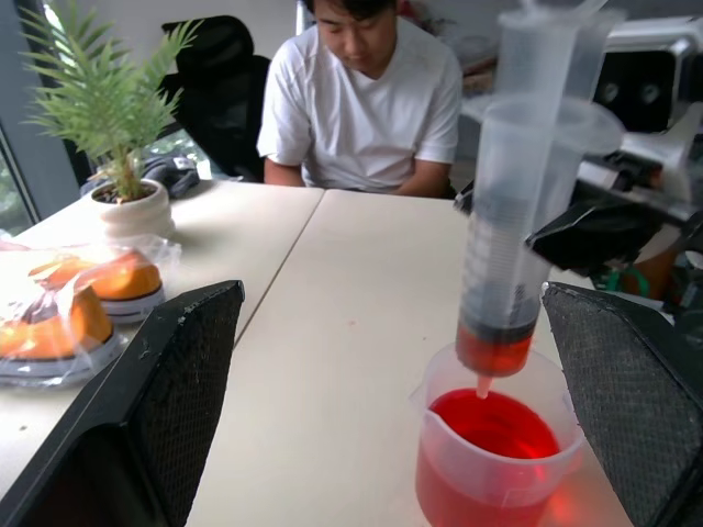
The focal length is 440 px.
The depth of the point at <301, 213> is 68.7 centimetres.
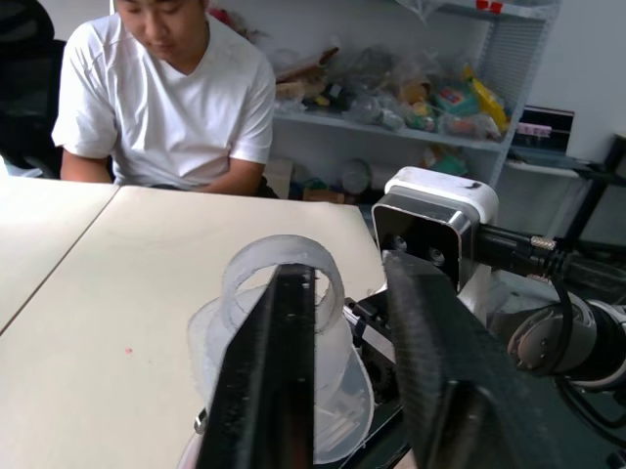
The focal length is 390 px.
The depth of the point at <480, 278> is 15.9 centimetres.
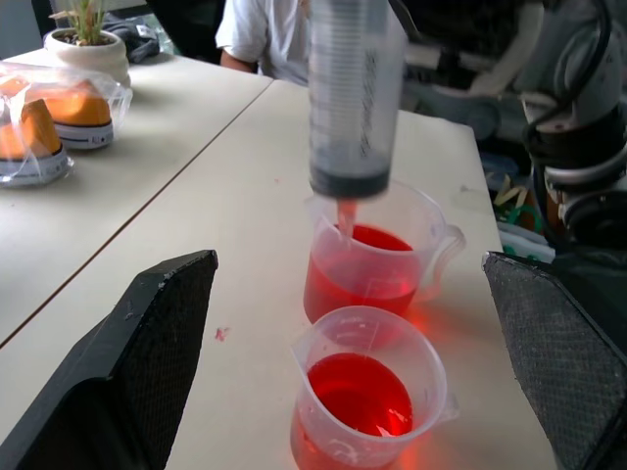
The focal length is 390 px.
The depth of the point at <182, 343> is 7.7 centimetres.
